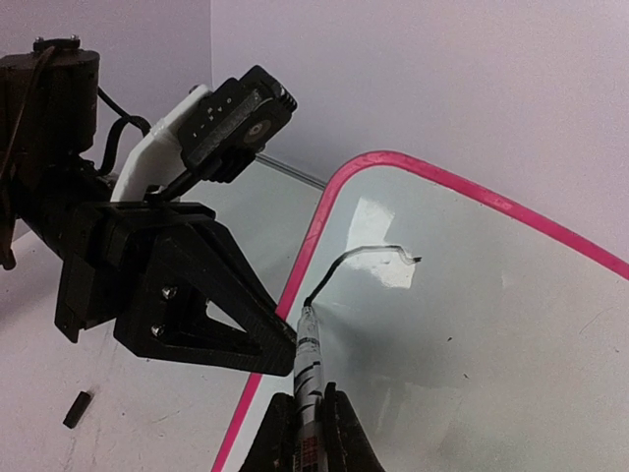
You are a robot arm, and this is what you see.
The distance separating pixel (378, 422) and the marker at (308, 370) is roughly 5.7 centimeters.
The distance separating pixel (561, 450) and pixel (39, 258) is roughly 59.6 centimeters.
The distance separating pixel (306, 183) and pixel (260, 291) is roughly 44.8 centimeters.
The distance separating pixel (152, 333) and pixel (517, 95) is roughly 45.2 centimeters.
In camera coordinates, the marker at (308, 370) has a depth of 10.1 centimeters.
